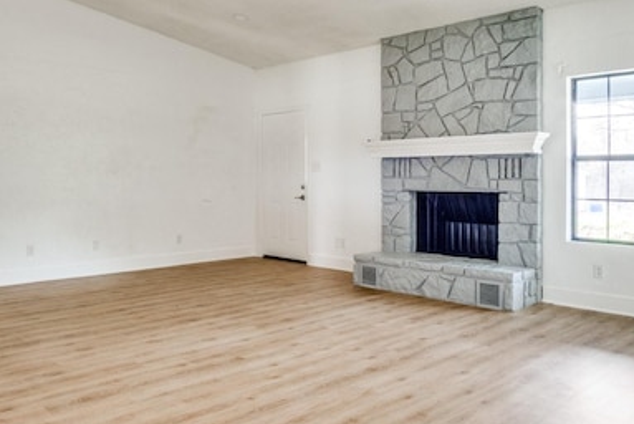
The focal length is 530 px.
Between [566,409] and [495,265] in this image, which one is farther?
[495,265]

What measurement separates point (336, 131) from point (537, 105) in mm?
2740

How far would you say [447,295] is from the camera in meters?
5.39

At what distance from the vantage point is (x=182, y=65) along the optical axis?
24.7ft

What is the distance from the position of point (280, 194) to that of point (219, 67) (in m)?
2.15

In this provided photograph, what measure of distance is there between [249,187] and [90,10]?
3377 millimetres

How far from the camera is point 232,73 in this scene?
8.14 metres

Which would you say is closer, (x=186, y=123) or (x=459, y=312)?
(x=459, y=312)

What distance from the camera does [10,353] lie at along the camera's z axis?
3785 millimetres

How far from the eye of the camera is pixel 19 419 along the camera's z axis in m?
2.76

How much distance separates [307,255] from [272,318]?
9.83ft

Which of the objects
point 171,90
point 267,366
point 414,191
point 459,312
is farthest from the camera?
point 171,90

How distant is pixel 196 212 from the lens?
25.5 feet

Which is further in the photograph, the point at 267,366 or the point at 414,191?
the point at 414,191

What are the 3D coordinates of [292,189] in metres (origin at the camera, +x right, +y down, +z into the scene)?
(-0.37, -0.34, 7.85)

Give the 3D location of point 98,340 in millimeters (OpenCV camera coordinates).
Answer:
(-1669, 971, 4096)

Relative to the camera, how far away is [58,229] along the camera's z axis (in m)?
6.42

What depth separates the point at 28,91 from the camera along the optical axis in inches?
241

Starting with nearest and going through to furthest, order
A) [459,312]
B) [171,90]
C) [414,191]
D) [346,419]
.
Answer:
[346,419] → [459,312] → [414,191] → [171,90]

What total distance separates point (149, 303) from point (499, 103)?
159 inches

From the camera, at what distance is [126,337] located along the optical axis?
4.19m

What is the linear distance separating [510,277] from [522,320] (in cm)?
43

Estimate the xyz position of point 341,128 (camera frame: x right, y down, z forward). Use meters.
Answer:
(0.33, -1.14, 7.15)
